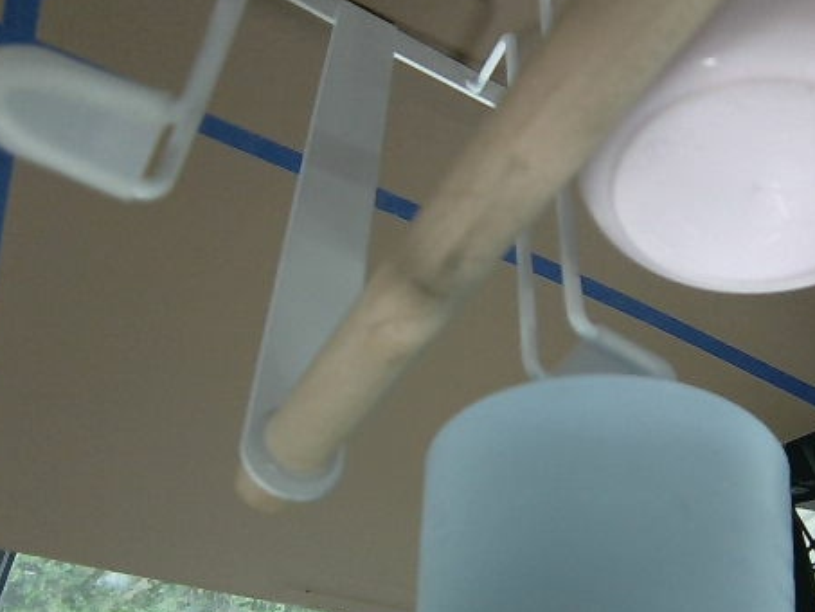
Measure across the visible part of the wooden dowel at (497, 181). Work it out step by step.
Real span ≈ 1.3 cm
Opposite edges: (463, 151), (536, 215)
Apparent span = sqrt((536 - 463)^2 + (215 - 151)^2) = 97 px
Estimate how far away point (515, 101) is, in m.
0.102
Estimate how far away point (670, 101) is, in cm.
11.8
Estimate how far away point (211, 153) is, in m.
0.310
